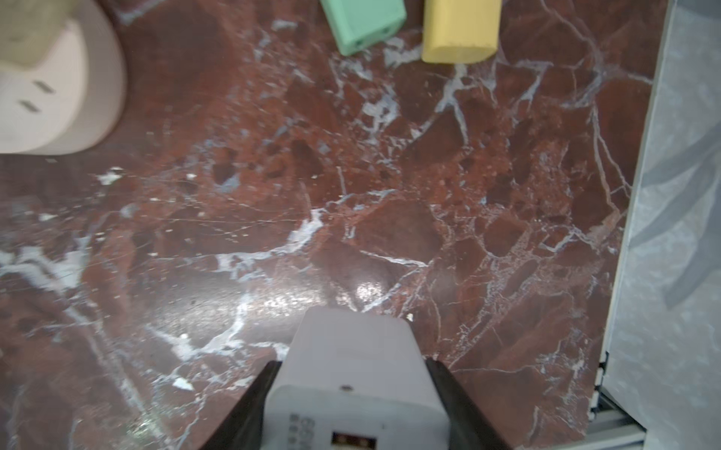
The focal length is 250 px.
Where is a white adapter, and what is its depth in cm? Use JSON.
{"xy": [351, 396], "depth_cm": 6.8}
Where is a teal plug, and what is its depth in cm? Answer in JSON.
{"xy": [364, 22], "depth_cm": 14.3}
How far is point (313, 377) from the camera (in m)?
0.072
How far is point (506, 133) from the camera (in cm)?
19.4
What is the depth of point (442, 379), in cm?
8.1
